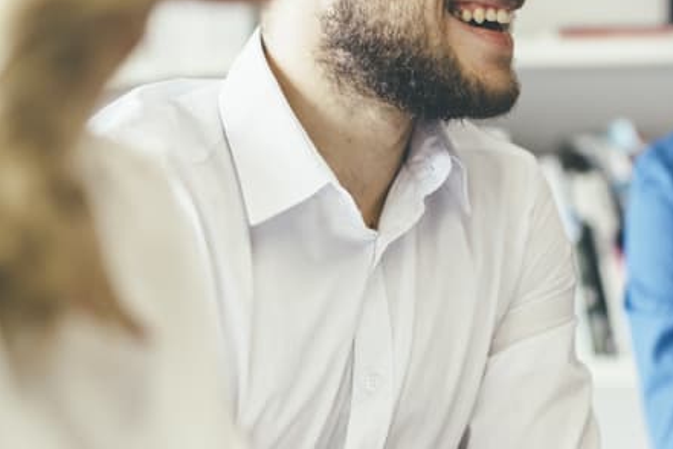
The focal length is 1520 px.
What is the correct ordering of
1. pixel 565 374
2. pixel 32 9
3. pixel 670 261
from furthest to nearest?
pixel 670 261
pixel 565 374
pixel 32 9

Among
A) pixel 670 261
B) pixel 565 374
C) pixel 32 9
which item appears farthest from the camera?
pixel 670 261

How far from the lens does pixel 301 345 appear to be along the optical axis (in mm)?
1420

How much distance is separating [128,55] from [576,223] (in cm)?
182

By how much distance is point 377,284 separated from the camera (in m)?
1.45

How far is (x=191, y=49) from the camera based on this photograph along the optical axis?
8.12ft

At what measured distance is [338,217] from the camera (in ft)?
4.73

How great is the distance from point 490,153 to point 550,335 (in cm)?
21

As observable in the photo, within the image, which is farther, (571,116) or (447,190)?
(571,116)

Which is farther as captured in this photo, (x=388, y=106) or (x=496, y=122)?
(x=496, y=122)

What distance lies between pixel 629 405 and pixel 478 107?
1357 millimetres

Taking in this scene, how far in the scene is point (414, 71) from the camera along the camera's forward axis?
1.51 meters

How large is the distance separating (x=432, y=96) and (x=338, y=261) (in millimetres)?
200

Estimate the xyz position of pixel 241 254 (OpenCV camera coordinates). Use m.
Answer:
(-0.09, 0.03, 1.41)

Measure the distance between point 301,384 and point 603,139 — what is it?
132 centimetres

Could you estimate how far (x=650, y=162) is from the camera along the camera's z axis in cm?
186

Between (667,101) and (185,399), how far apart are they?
210 centimetres

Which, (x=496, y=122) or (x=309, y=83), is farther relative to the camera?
(x=496, y=122)

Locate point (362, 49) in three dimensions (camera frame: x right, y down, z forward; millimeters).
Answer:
(26, -174, 1518)

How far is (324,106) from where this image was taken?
153cm

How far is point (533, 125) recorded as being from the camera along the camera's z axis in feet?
8.84

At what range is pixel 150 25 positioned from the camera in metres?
0.72

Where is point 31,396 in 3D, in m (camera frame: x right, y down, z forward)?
(-0.12, 0.07, 0.62)
